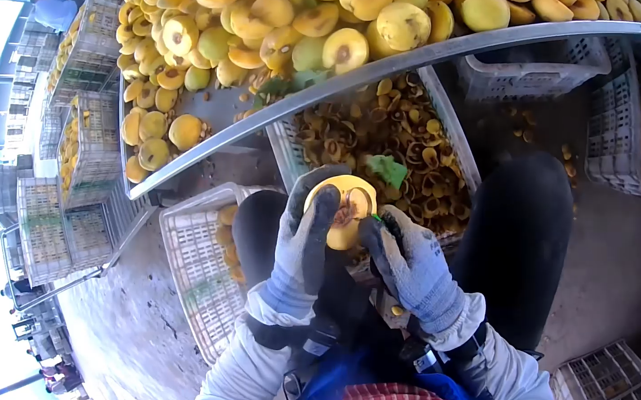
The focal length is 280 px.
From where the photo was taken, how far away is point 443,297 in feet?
0.76

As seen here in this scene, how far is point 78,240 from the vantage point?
0.98 m

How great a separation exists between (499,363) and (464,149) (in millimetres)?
339

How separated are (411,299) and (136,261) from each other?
161.2 centimetres

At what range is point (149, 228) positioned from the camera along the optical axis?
1.27 m

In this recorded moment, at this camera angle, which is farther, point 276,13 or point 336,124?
point 336,124

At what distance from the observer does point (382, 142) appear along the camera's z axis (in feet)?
1.92

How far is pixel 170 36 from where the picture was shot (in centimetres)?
36.8

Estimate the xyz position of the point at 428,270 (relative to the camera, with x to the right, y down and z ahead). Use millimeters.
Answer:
(99, 65, 235)

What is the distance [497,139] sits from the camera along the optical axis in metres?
0.61

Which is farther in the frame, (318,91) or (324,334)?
(318,91)

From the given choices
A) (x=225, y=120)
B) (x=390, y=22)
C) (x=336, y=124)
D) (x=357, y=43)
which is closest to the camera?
(x=390, y=22)

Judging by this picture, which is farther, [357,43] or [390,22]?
[357,43]

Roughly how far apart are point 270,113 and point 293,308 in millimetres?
248

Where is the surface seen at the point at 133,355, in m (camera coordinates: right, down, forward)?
(-1.541, 1.240, 1.592)

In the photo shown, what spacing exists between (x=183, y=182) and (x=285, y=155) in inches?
28.30

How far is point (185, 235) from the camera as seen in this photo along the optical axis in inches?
32.29

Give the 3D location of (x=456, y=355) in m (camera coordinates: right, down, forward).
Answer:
(0.144, 0.166, 0.234)

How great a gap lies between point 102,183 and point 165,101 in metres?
0.85

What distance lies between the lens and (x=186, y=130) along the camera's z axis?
17.81 inches

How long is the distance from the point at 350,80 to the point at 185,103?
38.7 centimetres

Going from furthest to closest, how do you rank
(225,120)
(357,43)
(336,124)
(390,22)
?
(336,124) → (225,120) → (357,43) → (390,22)

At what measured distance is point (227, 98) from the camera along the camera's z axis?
0.46 m
